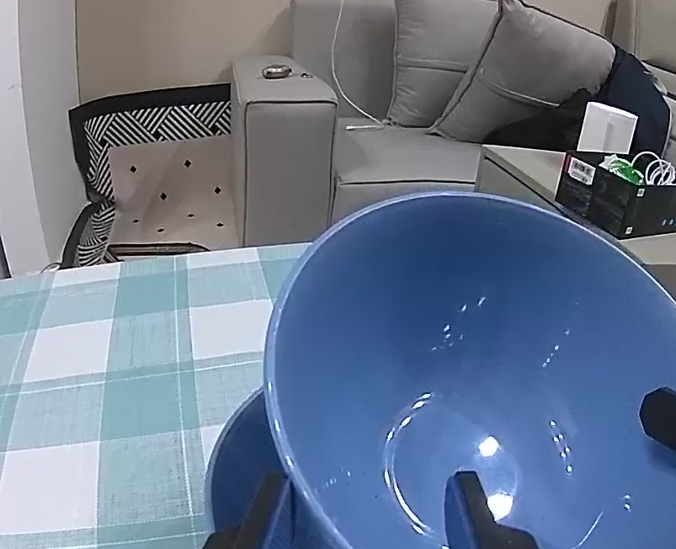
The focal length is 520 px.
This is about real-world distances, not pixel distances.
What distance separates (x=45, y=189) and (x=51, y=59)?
1.226ft

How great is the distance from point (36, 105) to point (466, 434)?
52.16 inches

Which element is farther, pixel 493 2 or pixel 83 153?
pixel 83 153

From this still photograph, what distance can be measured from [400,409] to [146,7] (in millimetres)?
1656

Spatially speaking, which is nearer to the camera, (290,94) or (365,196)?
(290,94)

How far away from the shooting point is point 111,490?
28.4 centimetres

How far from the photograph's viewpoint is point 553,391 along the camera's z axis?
0.205m

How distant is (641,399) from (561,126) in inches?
47.79

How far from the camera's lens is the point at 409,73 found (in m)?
1.417

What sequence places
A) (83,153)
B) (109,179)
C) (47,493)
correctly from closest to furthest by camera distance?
(47,493), (83,153), (109,179)

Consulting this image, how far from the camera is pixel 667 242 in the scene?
0.576 metres

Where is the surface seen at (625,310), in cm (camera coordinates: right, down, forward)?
(11.9, 1.2, 19.1)

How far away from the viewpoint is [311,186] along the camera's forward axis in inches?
41.01

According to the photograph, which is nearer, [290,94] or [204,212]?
[290,94]

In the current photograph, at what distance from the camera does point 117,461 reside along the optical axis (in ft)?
1.003

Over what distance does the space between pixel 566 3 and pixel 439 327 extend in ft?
6.519

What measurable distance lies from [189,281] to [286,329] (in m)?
0.376

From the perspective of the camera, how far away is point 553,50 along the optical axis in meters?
1.151

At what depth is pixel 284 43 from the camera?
1.576 metres

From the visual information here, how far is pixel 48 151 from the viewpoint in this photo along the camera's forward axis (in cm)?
122.3

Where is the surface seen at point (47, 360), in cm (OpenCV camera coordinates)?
(-24.9, 6.5, 38.8)

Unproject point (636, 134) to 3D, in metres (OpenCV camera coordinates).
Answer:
(0.782, -0.406, 1.189)

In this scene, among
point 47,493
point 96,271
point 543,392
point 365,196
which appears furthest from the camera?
point 365,196
